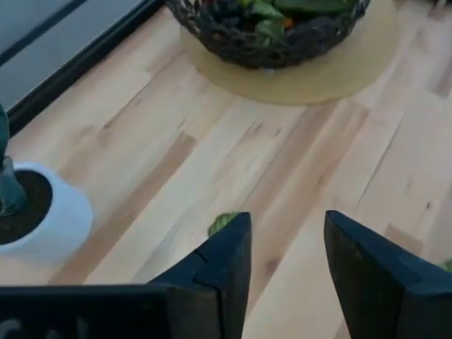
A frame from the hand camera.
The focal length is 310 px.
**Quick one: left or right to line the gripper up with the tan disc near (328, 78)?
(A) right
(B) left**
(A)

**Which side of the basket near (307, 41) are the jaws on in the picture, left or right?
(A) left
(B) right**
(A)

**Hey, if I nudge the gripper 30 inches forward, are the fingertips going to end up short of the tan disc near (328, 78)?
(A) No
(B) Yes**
(A)

